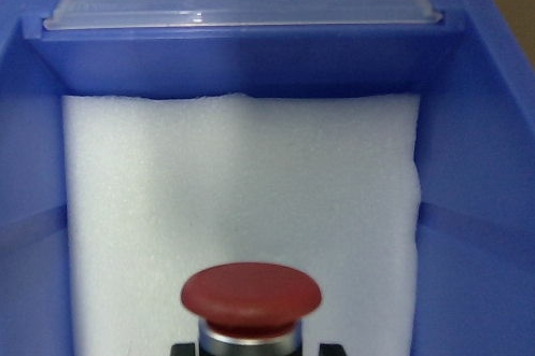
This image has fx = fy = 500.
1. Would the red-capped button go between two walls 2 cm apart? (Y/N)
N.
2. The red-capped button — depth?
Roughly 14 cm.
